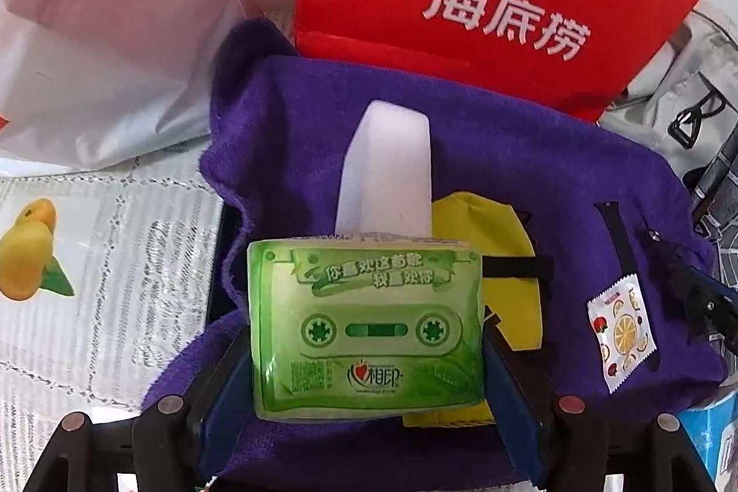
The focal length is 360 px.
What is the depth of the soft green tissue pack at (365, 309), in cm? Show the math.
Real size ≈ 5.2 cm
Opposite edges: (363, 236), (370, 417)
Size in pixels = √((370 - 363)² + (417 - 236)²) = 181 px
Depth = focal length × real size / size in pixels = 360 × 5.2 / 181 = 10.3 cm
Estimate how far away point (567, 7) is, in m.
0.142
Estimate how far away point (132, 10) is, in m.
0.098
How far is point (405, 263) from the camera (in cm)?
10.4
